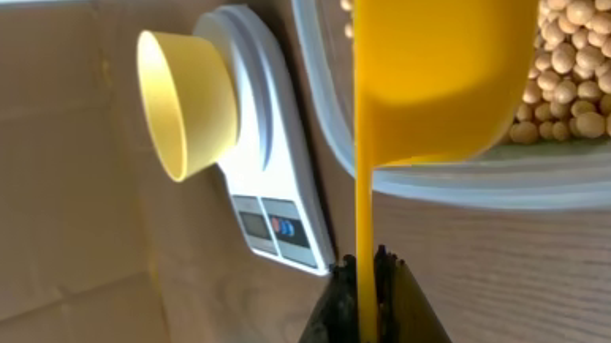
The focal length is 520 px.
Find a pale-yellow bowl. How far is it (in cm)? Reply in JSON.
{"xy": [187, 87], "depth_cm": 35.7}
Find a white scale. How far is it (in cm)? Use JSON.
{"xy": [268, 166], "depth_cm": 40.1}
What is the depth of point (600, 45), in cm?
13.1
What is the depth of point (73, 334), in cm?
102.8
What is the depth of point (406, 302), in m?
0.075
